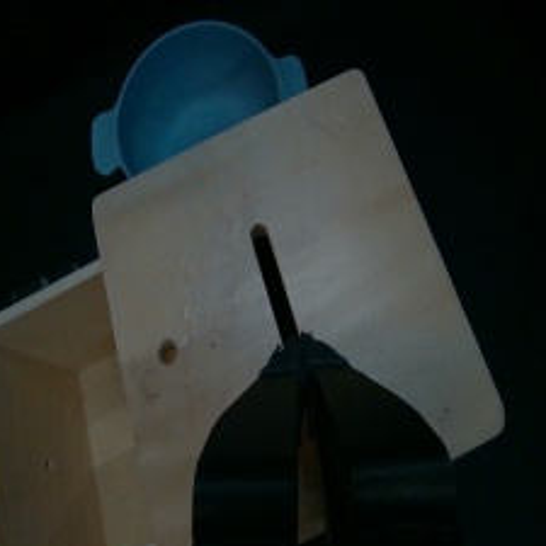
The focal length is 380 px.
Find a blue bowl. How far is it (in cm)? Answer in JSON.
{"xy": [197, 81], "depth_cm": 30.1}
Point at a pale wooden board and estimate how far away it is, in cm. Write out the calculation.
Position in the image: (365, 270)
Edge pixels: (127, 396), (442, 262)
Span in pixels = √((442 − 127)² + (396 − 262)²) = 342 px
True span ≈ 14.6 cm
Depth = focal length × true span / span in pixels = 380 × 14.6 / 342 = 16.2 cm
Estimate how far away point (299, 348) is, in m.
0.128
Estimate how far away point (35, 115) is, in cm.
33.8
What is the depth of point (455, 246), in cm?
27.8
